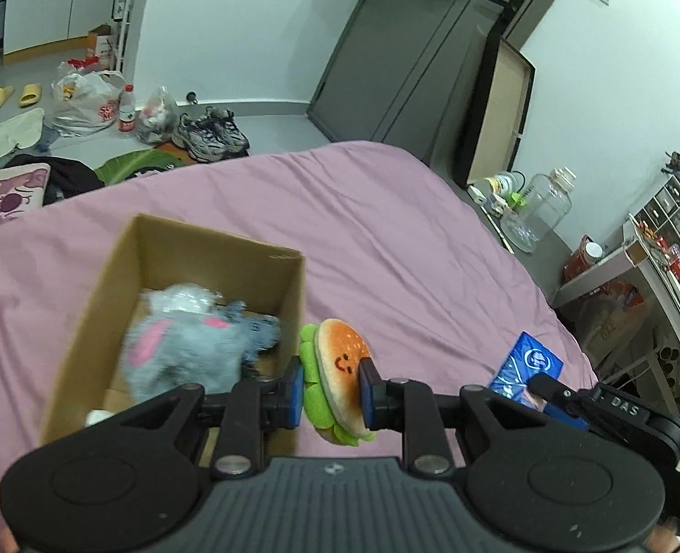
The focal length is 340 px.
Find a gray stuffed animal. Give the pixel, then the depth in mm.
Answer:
(185,344), 195 mm

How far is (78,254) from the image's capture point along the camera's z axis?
27.1 cm

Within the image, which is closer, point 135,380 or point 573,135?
point 135,380

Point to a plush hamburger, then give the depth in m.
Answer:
(336, 371), 0.129 m

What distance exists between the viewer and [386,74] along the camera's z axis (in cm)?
119.6

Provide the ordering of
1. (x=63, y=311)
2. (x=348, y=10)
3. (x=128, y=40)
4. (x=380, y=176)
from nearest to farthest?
(x=63, y=311)
(x=380, y=176)
(x=128, y=40)
(x=348, y=10)

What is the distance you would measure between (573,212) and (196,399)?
1.11m

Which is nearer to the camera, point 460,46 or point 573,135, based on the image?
point 573,135

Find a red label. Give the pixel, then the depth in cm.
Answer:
(127, 109), 92.5 cm

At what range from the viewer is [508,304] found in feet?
1.61

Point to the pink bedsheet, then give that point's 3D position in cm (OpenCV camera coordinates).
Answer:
[382,234], at (5.7, -5.7, 46.0)

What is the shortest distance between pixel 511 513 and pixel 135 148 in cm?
128.5

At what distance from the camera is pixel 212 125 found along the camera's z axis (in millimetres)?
1051

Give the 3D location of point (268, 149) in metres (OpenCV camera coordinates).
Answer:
(-0.284, -0.512, 1.279)

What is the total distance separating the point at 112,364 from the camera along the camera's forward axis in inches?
8.85

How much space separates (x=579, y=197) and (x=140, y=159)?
141.1cm

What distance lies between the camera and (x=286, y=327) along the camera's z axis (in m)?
0.26

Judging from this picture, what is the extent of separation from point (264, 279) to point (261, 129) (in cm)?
127.0

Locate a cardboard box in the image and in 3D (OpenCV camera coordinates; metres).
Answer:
[107, 271], at (-0.163, -0.004, 0.199)

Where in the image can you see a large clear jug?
[541, 207]

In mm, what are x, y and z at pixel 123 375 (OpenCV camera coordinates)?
(-149, 68, 193)

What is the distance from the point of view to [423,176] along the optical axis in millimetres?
624

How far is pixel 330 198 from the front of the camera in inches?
18.31
